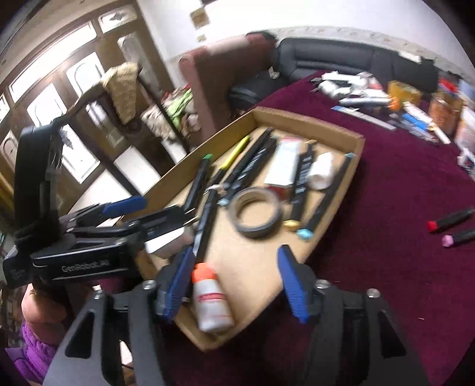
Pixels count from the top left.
Could you tell me the width of the tape roll, in cm? Answer: ~5.6 centimetres
How much distance lies between the cardboard tray at (245,264) and the tape roll at (251,194), point to point, in cm? Answer: ~8.1 centimetres
closer to camera: the tape roll or the cardboard tray? Answer: the cardboard tray
